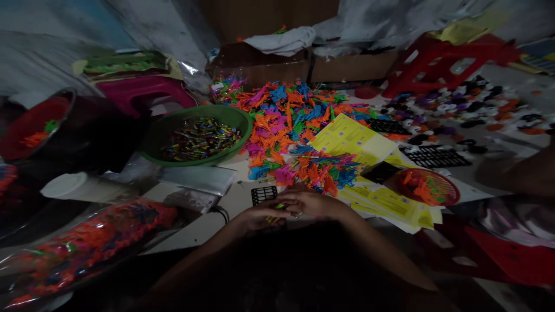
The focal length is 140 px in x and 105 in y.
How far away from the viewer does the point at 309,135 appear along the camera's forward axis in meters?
0.543

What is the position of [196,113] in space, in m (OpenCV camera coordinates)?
(-0.350, -0.264, 0.643)

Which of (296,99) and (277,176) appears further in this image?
(296,99)

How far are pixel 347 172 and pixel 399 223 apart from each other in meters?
0.217

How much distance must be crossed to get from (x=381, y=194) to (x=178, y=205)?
0.611 meters

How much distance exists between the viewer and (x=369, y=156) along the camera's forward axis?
50.5cm

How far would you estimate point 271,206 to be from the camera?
333 mm

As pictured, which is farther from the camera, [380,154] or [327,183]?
[380,154]

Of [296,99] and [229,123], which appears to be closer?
[296,99]

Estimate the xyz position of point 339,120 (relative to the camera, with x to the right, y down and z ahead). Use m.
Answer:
(0.257, -0.179, 0.519)

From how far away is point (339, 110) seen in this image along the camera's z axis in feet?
1.790

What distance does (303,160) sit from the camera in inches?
18.76

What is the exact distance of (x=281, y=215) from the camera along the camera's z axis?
0.292m

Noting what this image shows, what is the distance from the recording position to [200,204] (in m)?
0.400

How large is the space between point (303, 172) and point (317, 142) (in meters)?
0.178

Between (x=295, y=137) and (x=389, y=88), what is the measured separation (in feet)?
2.438

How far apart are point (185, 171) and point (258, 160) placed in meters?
0.276

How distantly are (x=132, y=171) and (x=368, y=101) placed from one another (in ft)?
3.890

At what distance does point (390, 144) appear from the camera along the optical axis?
1.686ft

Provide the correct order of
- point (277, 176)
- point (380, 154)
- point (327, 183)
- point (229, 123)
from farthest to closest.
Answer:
point (229, 123)
point (380, 154)
point (277, 176)
point (327, 183)

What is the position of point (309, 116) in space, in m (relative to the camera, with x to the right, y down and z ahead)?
(0.143, -0.200, 0.517)

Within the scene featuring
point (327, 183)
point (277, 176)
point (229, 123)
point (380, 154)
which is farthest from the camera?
point (229, 123)

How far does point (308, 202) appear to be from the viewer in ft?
0.871
